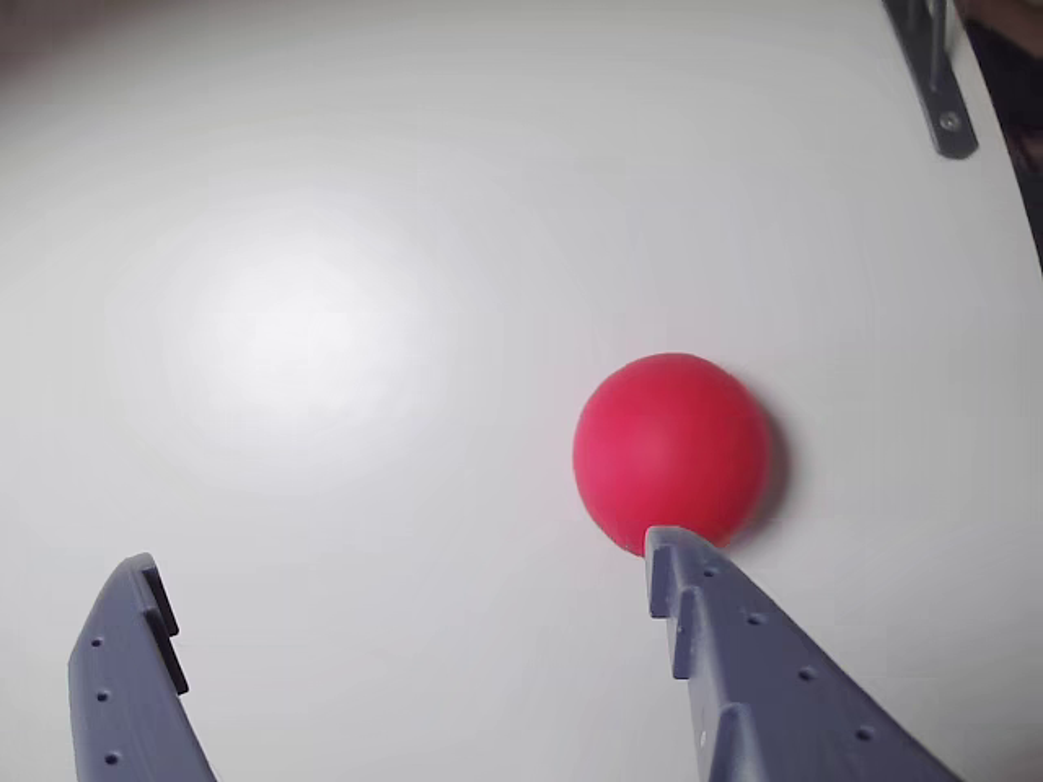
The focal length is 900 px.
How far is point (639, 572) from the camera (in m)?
0.297
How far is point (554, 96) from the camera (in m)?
0.312
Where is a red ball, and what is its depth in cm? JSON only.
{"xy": [670, 452], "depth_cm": 24.8}
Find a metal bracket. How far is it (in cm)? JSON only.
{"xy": [934, 72], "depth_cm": 30.4}
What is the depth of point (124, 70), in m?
0.311
